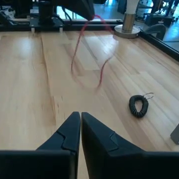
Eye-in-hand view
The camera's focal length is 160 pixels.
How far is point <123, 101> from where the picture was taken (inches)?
12.9 in
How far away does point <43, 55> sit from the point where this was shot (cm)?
44.3 cm
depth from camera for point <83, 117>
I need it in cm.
9.5 cm
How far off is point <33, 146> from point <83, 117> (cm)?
15.8 cm
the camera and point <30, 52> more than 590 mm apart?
no
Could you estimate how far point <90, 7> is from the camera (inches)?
11.9 in
